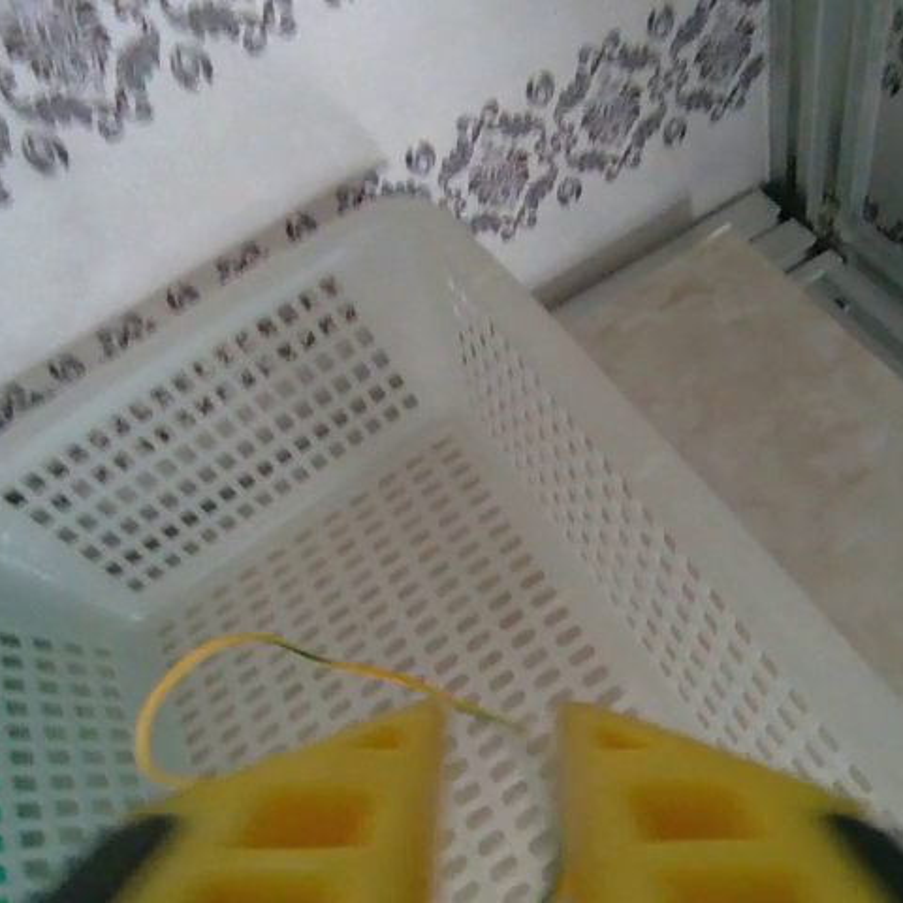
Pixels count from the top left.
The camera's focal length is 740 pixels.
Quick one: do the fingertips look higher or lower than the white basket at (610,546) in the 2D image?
lower
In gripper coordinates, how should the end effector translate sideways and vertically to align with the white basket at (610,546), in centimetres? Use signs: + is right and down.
3.9, 6.5
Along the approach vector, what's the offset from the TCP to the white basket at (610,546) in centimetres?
14.7
